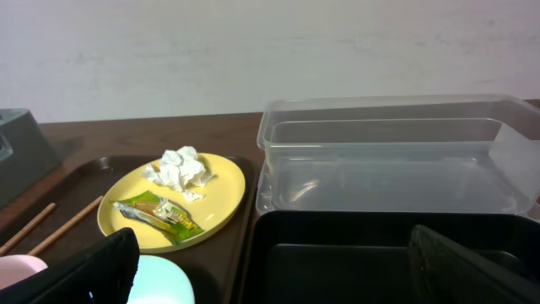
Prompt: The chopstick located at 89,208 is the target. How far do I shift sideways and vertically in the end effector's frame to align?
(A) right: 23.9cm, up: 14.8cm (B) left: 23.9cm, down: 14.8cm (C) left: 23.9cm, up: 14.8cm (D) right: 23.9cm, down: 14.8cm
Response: B

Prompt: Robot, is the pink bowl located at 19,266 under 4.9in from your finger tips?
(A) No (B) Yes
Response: A

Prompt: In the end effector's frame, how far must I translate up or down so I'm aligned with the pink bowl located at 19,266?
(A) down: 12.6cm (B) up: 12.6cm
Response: A

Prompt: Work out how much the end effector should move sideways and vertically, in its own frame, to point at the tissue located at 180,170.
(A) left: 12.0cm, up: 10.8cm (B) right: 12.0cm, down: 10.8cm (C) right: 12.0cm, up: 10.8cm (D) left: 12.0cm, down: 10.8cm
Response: D

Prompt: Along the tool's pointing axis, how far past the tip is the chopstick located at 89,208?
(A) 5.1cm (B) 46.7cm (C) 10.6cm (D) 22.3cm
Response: D

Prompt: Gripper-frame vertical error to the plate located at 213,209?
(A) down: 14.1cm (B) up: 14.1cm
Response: A

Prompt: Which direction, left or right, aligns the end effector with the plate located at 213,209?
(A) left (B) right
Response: A

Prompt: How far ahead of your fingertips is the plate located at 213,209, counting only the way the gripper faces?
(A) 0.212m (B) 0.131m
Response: A

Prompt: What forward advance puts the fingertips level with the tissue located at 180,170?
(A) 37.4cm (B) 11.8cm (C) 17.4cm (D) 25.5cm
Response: D

